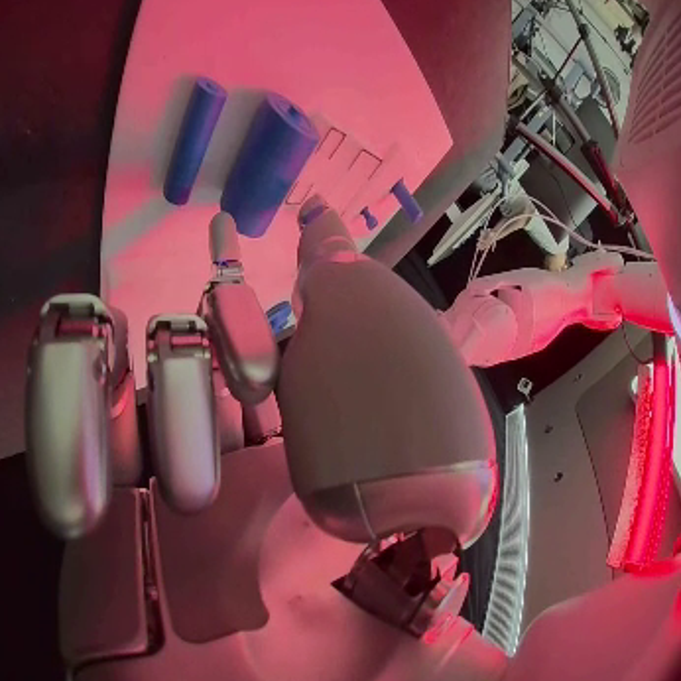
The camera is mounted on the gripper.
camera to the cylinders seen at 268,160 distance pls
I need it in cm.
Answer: 11.0 cm
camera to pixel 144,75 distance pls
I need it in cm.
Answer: 6.0 cm
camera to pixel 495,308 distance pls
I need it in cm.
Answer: 35.9 cm
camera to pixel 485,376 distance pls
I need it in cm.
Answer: 272.8 cm
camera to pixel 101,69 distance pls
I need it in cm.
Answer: 4.7 cm
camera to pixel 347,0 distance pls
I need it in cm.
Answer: 8.7 cm
